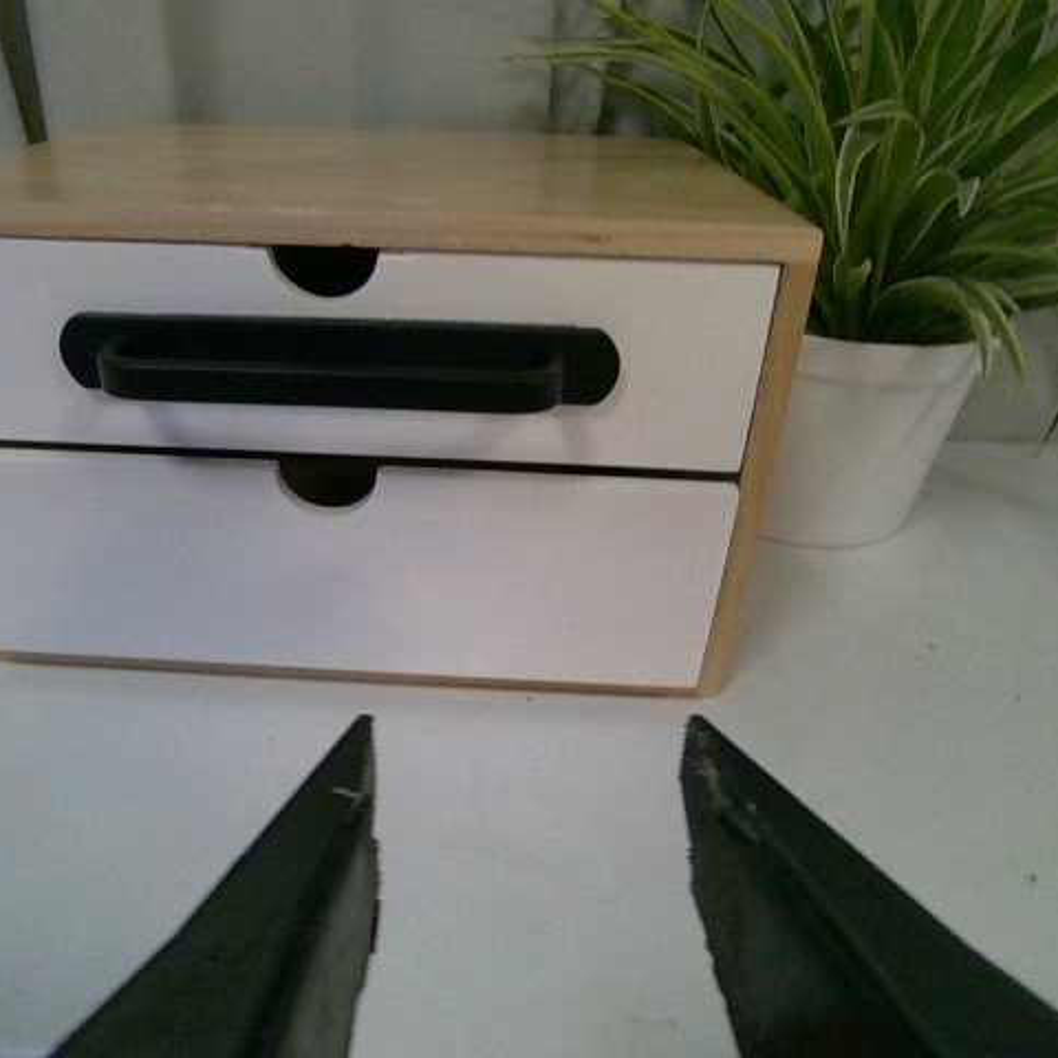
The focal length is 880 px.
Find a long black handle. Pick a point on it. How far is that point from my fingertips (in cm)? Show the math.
Where the fingertips would meet: at (508, 736), depth ≈ 10.0 cm
Long black handle: at (329, 362), depth ≈ 29.7 cm
Ahead = object depth - fingertip depth = 29.7 - 10.0 = 19.7 cm
Right of the fingertips ≈ -4.5 cm
Down from the fingertips ≈ -8.2 cm
Distance = √(ahead² + right² + down²) = √(19.7² + (-4.5)² + (-8.2)²) = 21.8 cm
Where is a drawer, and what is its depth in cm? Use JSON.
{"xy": [671, 353], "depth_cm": 31.3}
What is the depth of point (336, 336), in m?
0.307
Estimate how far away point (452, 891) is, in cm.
31.1
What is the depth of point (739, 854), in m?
0.082
